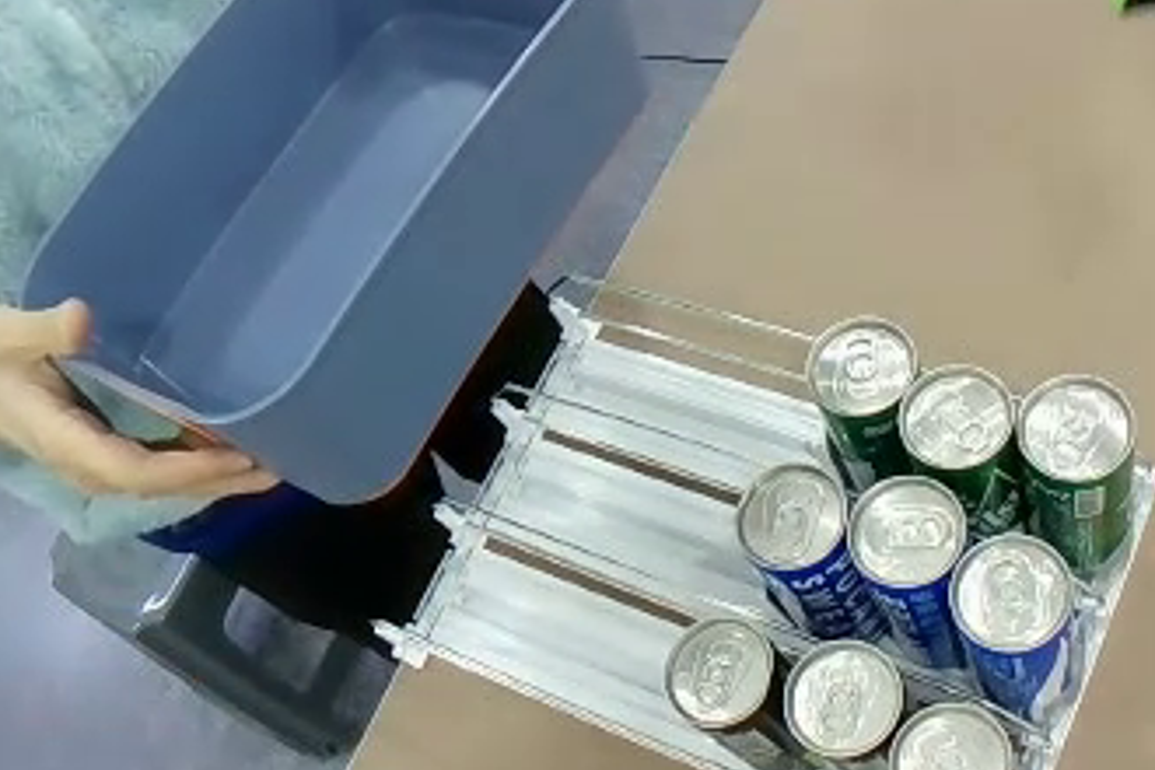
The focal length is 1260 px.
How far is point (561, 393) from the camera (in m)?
0.78
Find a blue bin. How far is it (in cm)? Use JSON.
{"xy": [320, 218], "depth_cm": 60.2}
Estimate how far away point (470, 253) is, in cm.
50.6
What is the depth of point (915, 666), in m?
0.64
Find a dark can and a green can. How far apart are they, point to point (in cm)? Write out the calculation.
Dark can: at (796, 505), depth ≈ 55.5 cm
Green can: at (1076, 421), depth ≈ 53.4 cm
Gap across the image ≈ 12.7 cm
Depth gap = 55.5 - 53.4 = 2.1 cm
Straight-line distance = sqrt(gap across the image^2 + depth gap^2) = sqrt(12.7^2 + 2.1^2) = 12.9 cm
